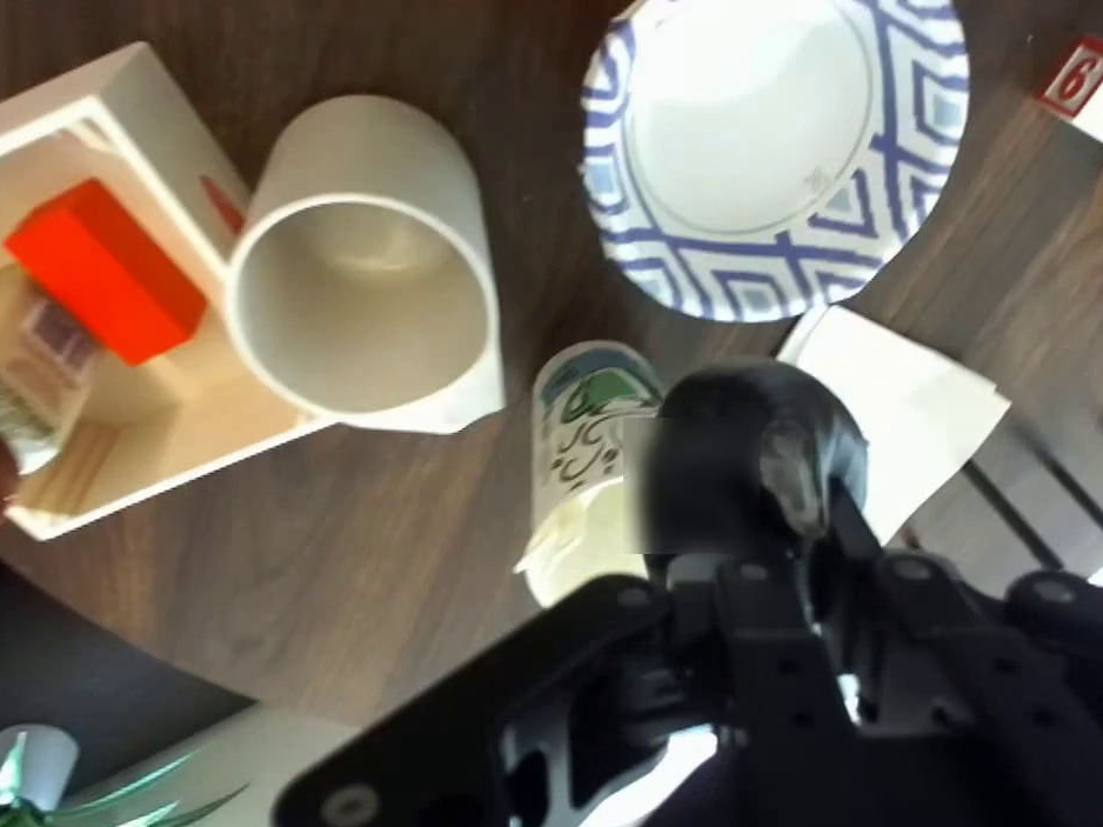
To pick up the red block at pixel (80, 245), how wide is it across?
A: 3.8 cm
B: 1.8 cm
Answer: A: 3.8 cm
